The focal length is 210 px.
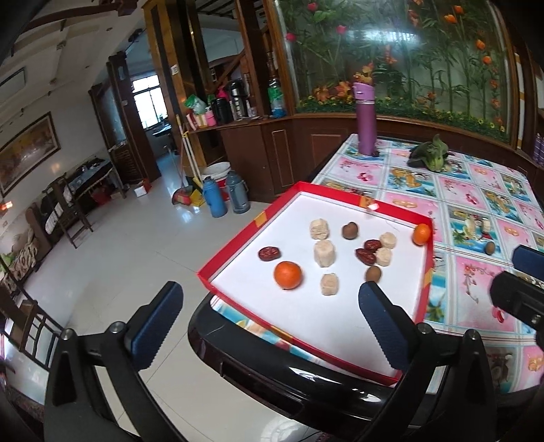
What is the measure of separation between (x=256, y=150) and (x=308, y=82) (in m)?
0.657

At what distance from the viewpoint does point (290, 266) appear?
0.758 ft

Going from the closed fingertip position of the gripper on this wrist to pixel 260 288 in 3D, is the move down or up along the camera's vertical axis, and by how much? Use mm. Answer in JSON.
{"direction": "down", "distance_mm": 44}

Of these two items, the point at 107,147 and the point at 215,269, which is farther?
the point at 107,147

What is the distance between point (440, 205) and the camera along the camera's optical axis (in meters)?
0.315

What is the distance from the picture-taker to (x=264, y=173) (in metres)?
1.642

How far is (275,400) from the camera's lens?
15.6cm

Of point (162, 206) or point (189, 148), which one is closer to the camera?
point (189, 148)

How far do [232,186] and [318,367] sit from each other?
1582 mm

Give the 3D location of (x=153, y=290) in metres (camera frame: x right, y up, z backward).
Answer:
(-0.814, -0.462, -1.251)

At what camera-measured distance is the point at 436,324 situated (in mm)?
161

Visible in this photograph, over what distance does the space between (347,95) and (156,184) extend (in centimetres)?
293.0

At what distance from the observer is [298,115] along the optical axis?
1346 millimetres

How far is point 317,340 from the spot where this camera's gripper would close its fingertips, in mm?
112

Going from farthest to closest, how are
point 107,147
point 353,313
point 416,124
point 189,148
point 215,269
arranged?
point 107,147
point 189,148
point 416,124
point 215,269
point 353,313

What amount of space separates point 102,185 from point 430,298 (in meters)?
4.245

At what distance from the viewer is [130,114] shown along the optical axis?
96.47 inches

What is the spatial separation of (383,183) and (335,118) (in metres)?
1.047

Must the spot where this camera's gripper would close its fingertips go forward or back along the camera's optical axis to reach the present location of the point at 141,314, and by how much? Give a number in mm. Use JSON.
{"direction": "back", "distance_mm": 62}

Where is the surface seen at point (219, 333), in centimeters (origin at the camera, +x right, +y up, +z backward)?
(-5.8, -12.5, -21.2)

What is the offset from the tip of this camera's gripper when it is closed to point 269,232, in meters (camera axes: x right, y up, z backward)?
(0.000, 0.022, -0.195)

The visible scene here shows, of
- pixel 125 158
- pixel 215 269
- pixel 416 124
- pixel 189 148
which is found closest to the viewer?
pixel 215 269

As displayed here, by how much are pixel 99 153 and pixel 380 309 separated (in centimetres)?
509.6

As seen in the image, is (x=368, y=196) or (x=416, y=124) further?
(x=416, y=124)

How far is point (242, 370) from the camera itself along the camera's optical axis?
0.181m

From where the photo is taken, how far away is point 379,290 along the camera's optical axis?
0.282 feet

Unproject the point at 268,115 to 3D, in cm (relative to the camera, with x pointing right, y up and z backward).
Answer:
(-1.0, 83.5, -145.4)
